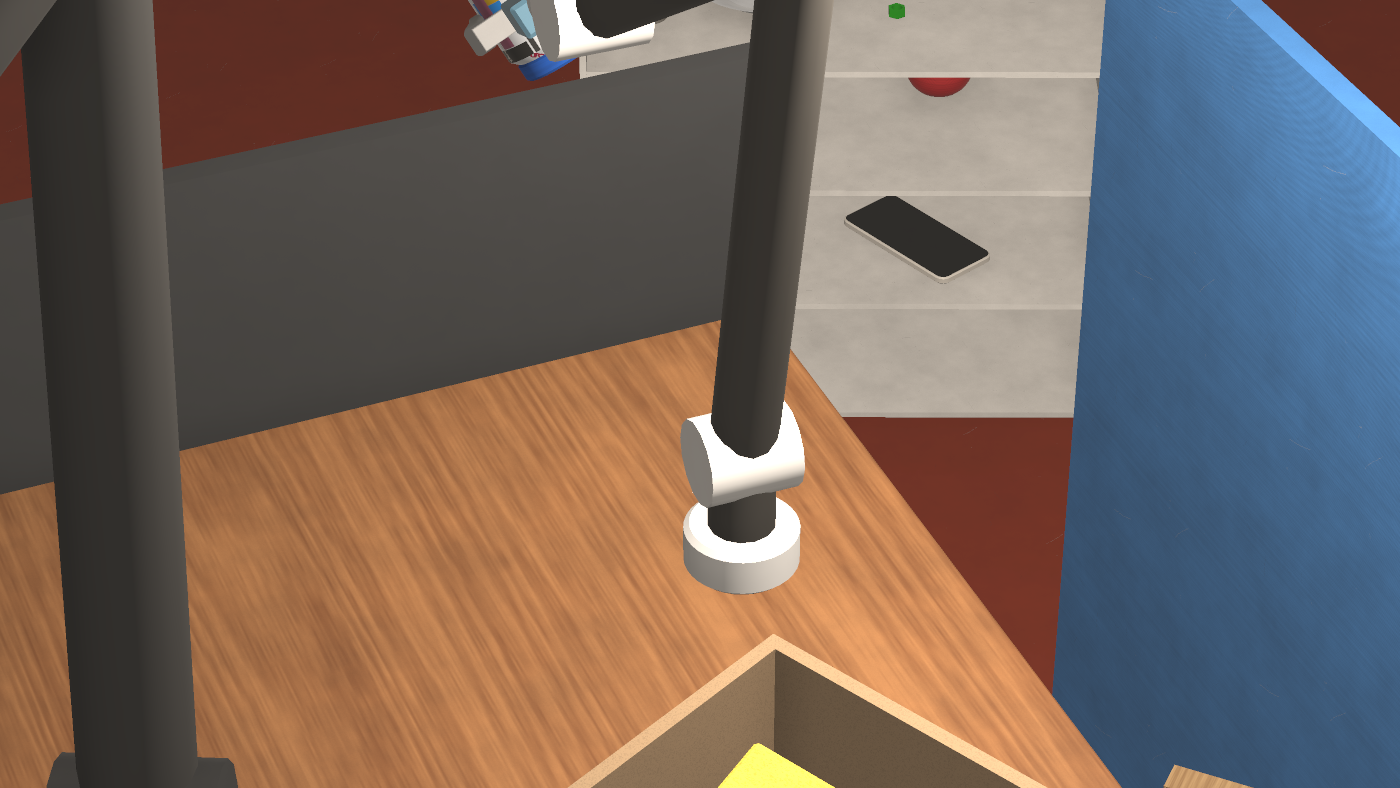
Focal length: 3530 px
Say the depth of the spot at pixel x=632, y=701. Give it in metres. Answer in a sentence.
Answer: The camera sees the spot at pixel x=632, y=701 at a depth of 2.34 m.
The spot at pixel x=806, y=704 further away than the spot at pixel x=79, y=167? Reply YES or NO.
Answer: YES
Estimate depth: the spot at pixel x=448, y=473. Give it in metres. Answer in a sentence.
Answer: The estimated depth of the spot at pixel x=448, y=473 from the camera is 2.54 m.
what is distance of the spot at pixel x=677, y=783 to the camera
Give it in metres. Answer in a sentence.
Answer: Relative to the camera, the spot at pixel x=677, y=783 sits at a depth of 2.17 m.
Range to the spot at pixel x=721, y=585? Give it in metres. Answer in a sentence.
Answer: The distance between the lens and the spot at pixel x=721, y=585 is 2.42 m.
Between the spot at pixel x=721, y=585 and the spot at pixel x=806, y=704, how far is it? Give it in metres. Answer in a sentence.
Answer: The vector from the spot at pixel x=806, y=704 to the spot at pixel x=721, y=585 has a length of 0.23 m.
Need depth of the spot at pixel x=720, y=707 from the camera. Give it in metres. Answer in a sentence.
Answer: From where the picture was taken, the spot at pixel x=720, y=707 is about 2.17 m away.
